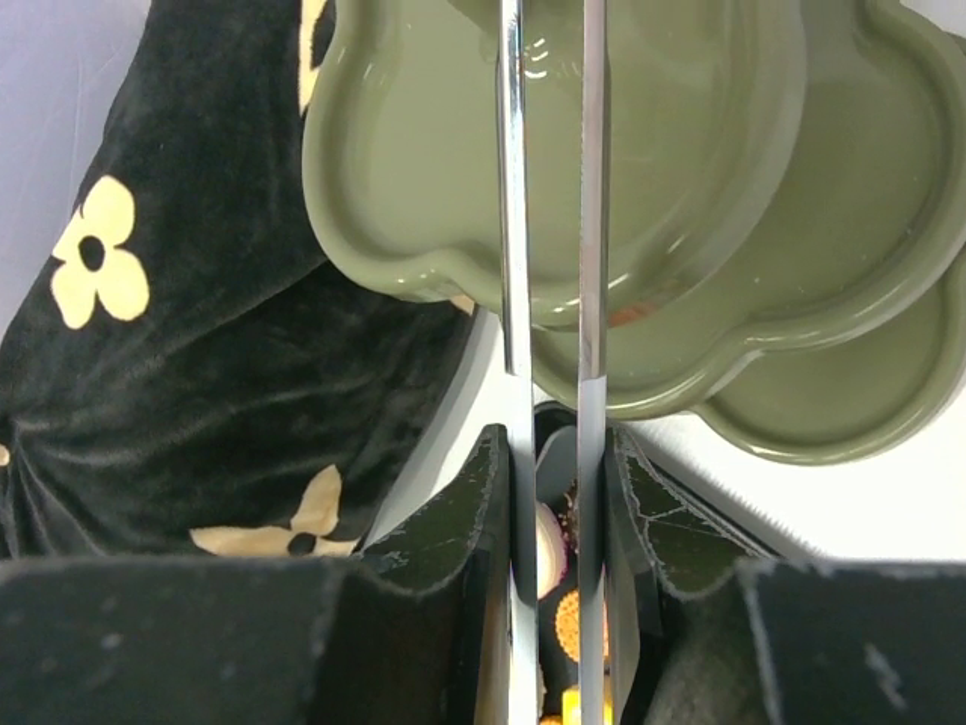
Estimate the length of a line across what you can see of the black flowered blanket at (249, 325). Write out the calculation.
Real span ≈ 28.0 cm
Edge pixels: (55, 240), (435, 407)
Span in the image = √((435 - 55)² + (407 - 240)²) = 415 px
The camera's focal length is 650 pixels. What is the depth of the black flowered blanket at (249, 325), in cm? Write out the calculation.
Depth = focal length × real span / span in the image = 650 × 28.0 / 415 = 43.9 cm
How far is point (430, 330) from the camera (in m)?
0.481
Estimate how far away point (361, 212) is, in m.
0.232
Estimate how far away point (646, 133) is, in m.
0.166
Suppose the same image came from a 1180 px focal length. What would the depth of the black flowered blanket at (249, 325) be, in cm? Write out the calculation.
Depth = focal length × real span / span in the image = 1180 × 28.0 / 415 = 79.6 cm
